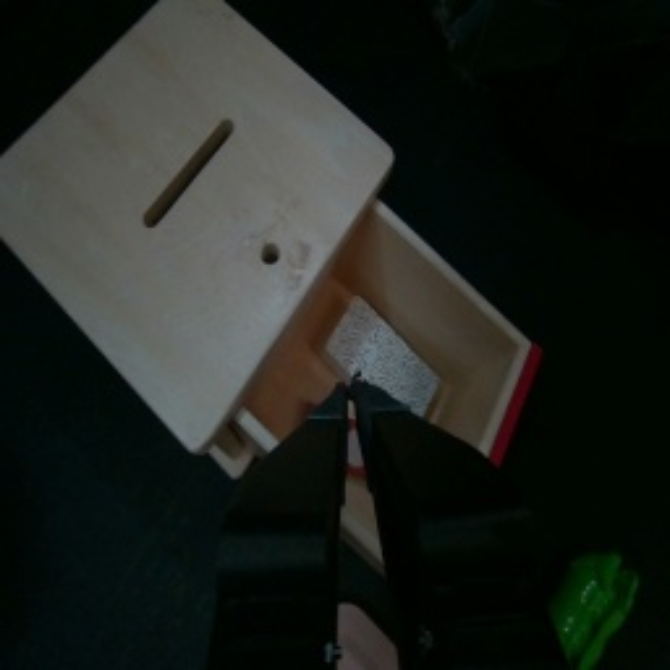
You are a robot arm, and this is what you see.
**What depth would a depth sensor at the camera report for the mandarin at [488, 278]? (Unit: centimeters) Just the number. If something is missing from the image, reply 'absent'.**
absent

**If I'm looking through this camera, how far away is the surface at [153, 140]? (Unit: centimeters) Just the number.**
19.9

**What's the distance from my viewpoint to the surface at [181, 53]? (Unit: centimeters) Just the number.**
21.3

